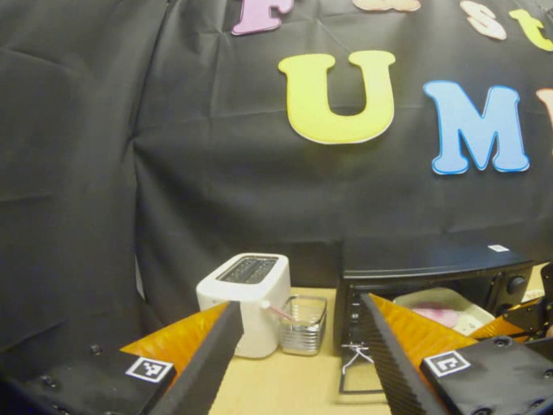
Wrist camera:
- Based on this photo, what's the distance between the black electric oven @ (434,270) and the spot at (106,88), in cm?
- Around 97.6 centimetres.
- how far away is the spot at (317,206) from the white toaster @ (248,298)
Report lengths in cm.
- I'd say 39.6 centimetres.
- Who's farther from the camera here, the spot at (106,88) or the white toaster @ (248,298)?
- The spot at (106,88) is farther.
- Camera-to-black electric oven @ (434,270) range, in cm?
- Maybe 34.2 centimetres.
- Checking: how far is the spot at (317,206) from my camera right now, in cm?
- 70.9 centimetres or so.
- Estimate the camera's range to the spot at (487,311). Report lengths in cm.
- About 31.6 centimetres.
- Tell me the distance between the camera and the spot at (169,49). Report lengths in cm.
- The depth is 76.8 centimetres.
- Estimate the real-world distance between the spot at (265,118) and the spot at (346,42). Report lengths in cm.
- Roughly 40.4 centimetres in a straight line.
